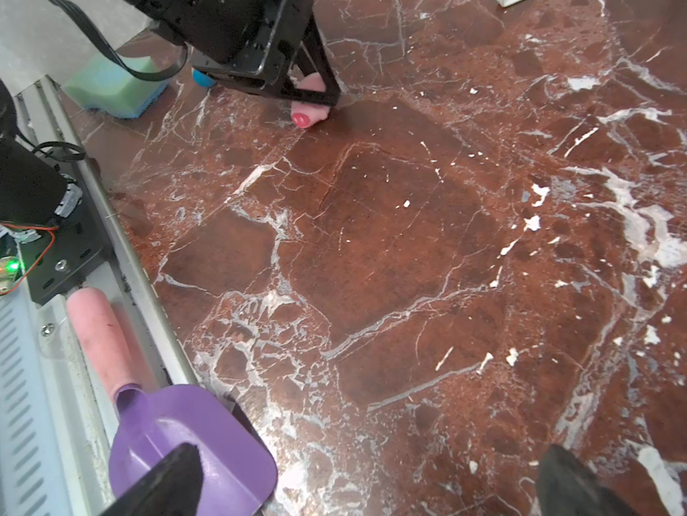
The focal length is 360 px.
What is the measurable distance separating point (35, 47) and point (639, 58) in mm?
731

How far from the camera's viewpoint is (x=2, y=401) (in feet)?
0.91

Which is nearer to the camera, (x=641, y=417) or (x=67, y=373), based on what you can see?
(x=641, y=417)

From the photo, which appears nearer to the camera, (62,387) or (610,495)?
(610,495)

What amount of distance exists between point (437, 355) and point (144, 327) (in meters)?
0.21

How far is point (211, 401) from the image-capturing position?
0.698 ft

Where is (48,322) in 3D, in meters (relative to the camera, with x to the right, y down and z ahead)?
(-0.235, 0.048, 0.301)

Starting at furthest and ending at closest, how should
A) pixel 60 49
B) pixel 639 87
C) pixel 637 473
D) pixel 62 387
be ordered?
pixel 60 49 > pixel 62 387 > pixel 639 87 > pixel 637 473

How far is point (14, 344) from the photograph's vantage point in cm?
30.2

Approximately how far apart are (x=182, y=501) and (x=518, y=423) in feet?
0.50

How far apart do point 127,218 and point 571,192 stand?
1.195 feet

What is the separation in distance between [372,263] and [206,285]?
0.13 metres

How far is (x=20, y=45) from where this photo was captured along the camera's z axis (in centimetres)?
52.8

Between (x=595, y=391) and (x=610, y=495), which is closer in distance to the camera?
(x=610, y=495)

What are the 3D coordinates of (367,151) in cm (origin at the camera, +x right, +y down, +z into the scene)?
(2.0, -8.1, 29.2)

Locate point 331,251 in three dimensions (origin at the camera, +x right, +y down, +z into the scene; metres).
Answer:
(-0.008, -0.004, 0.257)

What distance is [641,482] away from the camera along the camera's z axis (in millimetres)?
150

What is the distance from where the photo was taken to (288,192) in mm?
296

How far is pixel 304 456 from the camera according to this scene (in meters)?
0.20

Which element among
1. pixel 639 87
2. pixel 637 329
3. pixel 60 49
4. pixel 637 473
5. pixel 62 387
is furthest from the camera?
pixel 60 49

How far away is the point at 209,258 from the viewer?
0.29 meters

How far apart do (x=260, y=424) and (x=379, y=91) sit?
0.27 m

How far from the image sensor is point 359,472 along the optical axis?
0.19m
